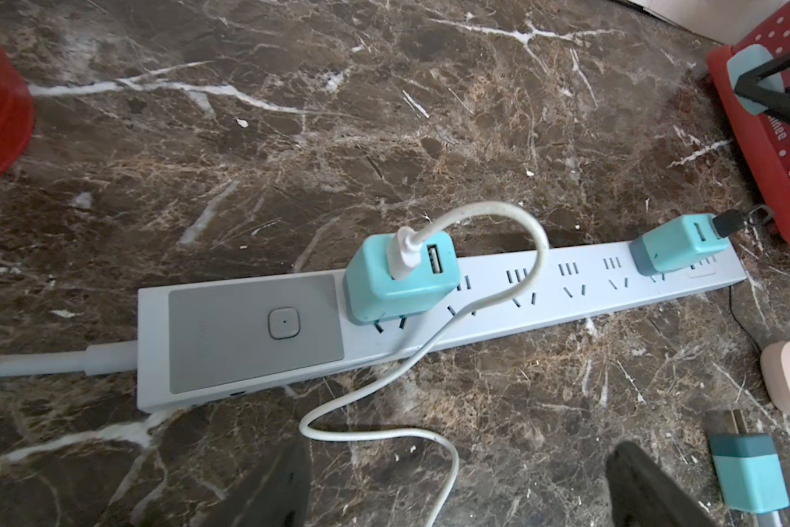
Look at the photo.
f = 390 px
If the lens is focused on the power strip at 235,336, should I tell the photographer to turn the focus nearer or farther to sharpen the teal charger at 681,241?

farther

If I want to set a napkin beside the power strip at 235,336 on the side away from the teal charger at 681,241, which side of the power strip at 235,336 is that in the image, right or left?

left

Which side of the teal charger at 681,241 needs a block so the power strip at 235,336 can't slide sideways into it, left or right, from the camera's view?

left

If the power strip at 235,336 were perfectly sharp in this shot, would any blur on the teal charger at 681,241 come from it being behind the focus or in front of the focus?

behind the focus

